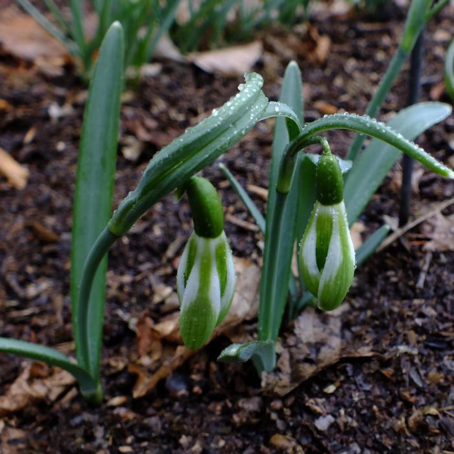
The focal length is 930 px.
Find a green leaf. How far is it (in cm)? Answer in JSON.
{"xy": [96, 191], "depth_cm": 20.1}
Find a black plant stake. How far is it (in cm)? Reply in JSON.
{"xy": [410, 100], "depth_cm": 22.1}
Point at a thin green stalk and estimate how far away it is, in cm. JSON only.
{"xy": [272, 270], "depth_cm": 18.3}
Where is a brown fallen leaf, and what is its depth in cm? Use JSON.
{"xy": [172, 333], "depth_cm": 21.8}
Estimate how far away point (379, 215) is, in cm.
24.4
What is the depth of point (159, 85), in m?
0.312
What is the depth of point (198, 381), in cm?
21.0
